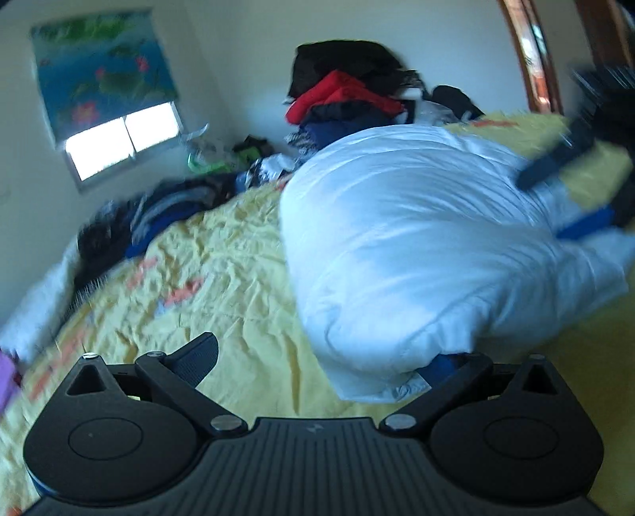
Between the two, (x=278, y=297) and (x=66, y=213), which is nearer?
(x=278, y=297)

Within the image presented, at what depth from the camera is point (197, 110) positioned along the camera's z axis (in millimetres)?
2341

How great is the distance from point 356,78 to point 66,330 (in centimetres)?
178.5

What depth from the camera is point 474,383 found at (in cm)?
7.6

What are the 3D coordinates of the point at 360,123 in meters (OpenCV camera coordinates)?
(0.254, -0.779, 1.504)

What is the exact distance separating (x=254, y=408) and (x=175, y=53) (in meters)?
3.057

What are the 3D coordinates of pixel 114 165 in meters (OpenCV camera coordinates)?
(-1.459, -0.724, 1.721)

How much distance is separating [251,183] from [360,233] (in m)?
0.834

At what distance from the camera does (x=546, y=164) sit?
0.111m

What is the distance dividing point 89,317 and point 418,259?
1.998ft

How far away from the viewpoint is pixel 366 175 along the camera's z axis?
7.50 inches

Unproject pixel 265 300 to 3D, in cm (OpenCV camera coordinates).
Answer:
(-5.1, 3.7, 30.6)

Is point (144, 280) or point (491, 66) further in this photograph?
point (491, 66)

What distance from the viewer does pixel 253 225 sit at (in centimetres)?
51.3

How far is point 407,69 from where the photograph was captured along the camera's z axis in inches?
69.22

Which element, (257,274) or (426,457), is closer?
(426,457)

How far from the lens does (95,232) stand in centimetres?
79.1

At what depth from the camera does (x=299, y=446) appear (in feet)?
0.174

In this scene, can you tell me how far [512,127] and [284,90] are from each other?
217.8cm

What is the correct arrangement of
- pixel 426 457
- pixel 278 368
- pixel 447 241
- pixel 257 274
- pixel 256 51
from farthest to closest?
1. pixel 256 51
2. pixel 257 274
3. pixel 278 368
4. pixel 447 241
5. pixel 426 457

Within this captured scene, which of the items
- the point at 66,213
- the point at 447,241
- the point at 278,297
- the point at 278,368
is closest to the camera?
the point at 447,241

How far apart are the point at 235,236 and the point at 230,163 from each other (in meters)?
1.886

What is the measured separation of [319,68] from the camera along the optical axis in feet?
4.962
